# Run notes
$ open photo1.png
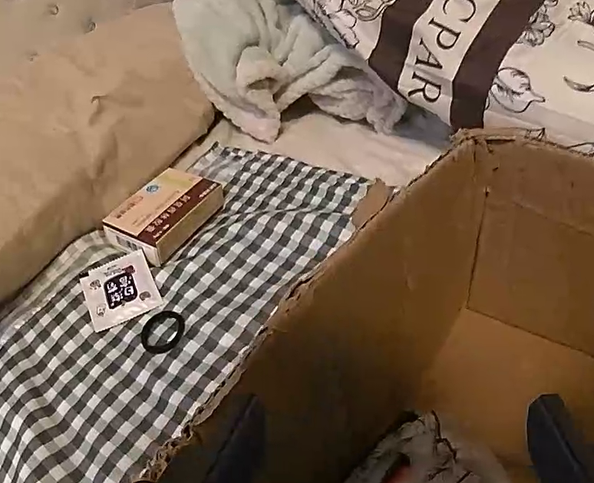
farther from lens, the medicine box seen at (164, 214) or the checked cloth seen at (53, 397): the medicine box
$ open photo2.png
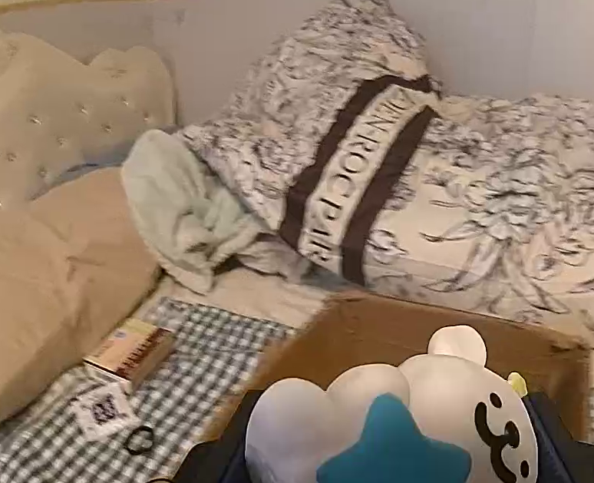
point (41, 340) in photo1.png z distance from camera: 35.6 cm
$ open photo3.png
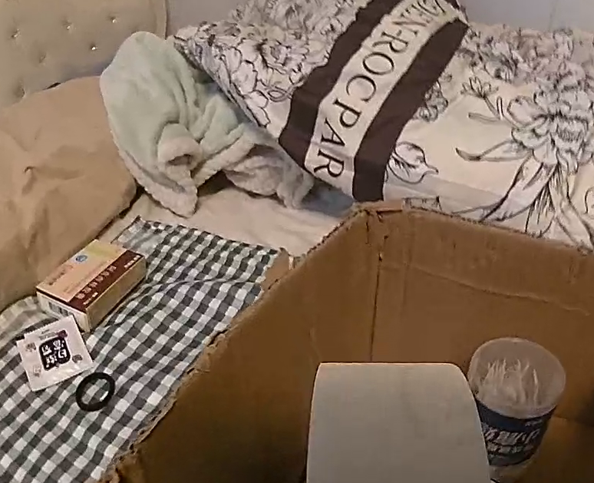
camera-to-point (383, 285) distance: 34.3 cm
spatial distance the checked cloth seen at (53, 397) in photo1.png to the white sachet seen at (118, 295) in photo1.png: 10.6 cm
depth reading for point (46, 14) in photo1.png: 98.3 cm
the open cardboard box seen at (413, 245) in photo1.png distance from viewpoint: 23.3 cm
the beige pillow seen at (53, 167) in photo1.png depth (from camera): 42.5 cm
